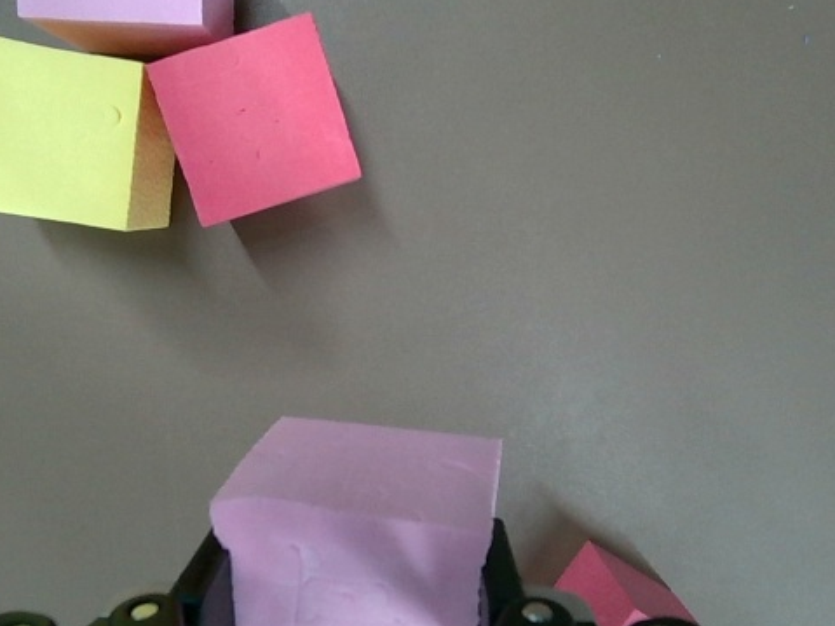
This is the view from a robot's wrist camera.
Query: Estimate the pink block at (250, 105)'s real width, not how big it looks in the image. Measure in millimeters.
Result: 61 millimetres
Query: What's the depth of the pink block at (250, 105) in this frame in millimeters?
Result: 238 millimetres
